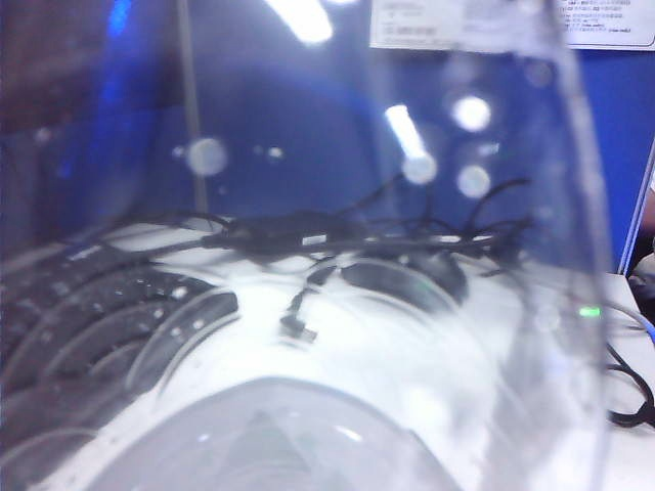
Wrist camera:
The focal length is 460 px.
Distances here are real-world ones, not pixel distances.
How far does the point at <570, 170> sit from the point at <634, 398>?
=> Roughly 26.7 cm.
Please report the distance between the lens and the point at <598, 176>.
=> Roughly 50.6 cm.
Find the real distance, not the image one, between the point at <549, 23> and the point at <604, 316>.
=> Roughly 30.4 cm.
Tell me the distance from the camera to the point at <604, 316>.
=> Roughly 42.3 cm.
